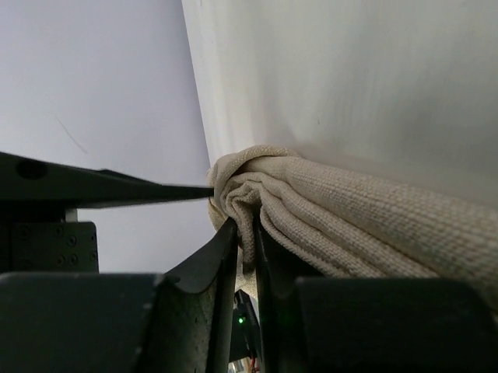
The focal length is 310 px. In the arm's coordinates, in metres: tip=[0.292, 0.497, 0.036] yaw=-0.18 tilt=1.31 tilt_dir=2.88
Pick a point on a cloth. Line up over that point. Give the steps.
Cloth: at (353, 224)
Going straight down, the gripper lands at: (244, 222)
Offset right in the image ≈ 0.050 m
Offset up in the image ≈ 0.058 m
Image right, in the arm's axes = (cos(yaw), sin(yaw)) = (cos(-0.18), sin(-0.18)) = (0.984, -0.179)
Image up, in the arm's axes = (-sin(yaw), cos(yaw)) = (0.179, 0.984)
Move = offset right · image right + offset up · image up = 0.050 · (0.984, -0.179) + 0.058 · (0.179, 0.984) = (0.060, 0.048) m
Goal = tip + move = (0.292, 0.497) + (0.060, 0.048) = (0.352, 0.545) m
Length of the move = √(0.060² + 0.048²) = 0.077 m
Lined up already (within 0.02 m)? 0.077 ≥ 0.02, so no
